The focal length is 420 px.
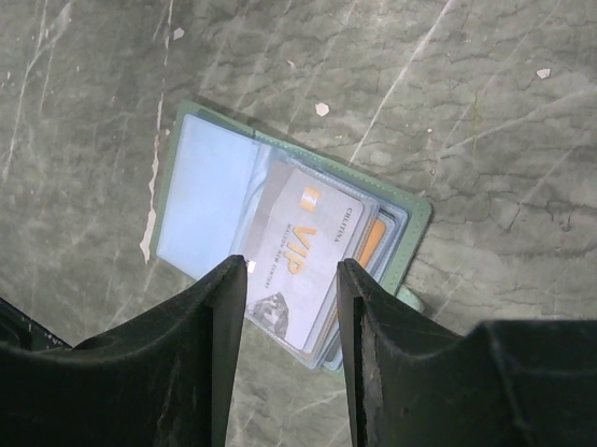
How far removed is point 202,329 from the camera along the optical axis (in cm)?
9.1

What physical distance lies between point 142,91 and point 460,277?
0.744 ft

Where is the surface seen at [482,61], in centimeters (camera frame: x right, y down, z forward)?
(7.6, -6.7, 17.1)

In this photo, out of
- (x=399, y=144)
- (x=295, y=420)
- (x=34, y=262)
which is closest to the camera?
(x=399, y=144)

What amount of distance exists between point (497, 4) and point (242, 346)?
21.9 cm

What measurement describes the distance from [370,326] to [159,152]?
22.9 centimetres

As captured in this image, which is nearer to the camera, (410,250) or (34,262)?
(410,250)

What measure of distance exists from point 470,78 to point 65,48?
0.295m

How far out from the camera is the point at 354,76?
200 mm

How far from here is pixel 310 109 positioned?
21.5cm

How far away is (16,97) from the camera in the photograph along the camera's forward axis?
1.182ft

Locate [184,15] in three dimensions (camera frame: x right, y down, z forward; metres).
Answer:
(-0.069, -0.125, 0.252)

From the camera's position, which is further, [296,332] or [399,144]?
[296,332]

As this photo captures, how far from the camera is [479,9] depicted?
0.169 meters

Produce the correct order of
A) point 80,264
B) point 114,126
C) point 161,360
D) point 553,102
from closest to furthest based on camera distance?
point 161,360 < point 553,102 < point 114,126 < point 80,264

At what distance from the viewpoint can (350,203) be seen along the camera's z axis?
0.645 ft

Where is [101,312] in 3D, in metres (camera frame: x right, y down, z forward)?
(-0.153, 0.069, 0.330)

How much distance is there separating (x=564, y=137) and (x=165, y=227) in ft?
0.706

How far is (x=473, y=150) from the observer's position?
0.580ft

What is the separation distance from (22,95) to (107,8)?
0.129 meters

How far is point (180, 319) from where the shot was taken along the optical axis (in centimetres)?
9.1

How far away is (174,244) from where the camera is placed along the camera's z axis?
262 mm
